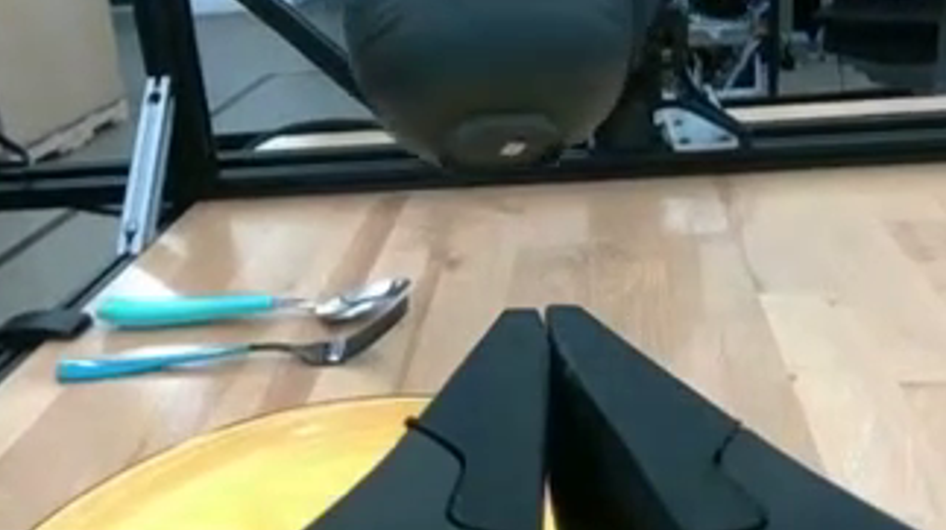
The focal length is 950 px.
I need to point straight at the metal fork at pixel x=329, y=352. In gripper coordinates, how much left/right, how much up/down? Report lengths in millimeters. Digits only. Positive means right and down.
[-76, 212]

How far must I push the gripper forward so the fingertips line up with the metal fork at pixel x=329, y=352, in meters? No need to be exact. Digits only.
0.35

